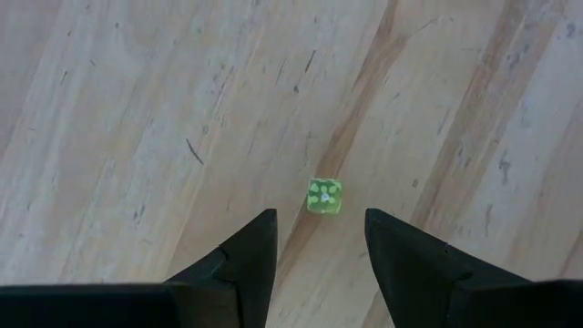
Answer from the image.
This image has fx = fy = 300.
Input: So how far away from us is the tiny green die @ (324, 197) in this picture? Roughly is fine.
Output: The tiny green die @ (324, 197) sits about 0.13 m away.
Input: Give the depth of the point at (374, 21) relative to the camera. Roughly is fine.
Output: 0.13 m.
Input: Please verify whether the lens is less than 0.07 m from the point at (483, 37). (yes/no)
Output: No.
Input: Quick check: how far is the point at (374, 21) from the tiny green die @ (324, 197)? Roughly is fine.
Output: The distance is about 0.08 m.
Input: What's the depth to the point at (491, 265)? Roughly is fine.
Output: Depth: 0.06 m.
